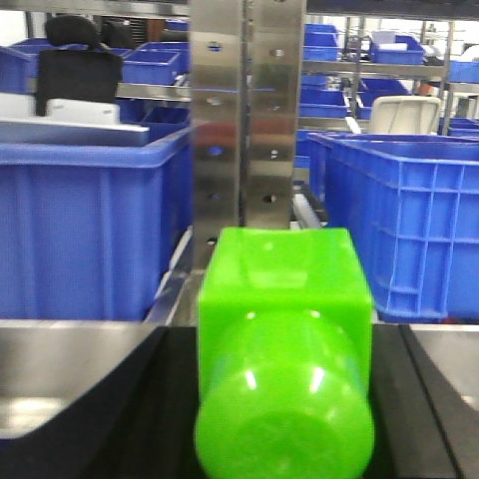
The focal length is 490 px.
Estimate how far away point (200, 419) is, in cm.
7.8
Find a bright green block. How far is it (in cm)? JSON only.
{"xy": [284, 298], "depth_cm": 8.5}
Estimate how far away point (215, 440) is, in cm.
7.5
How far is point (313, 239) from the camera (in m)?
0.11
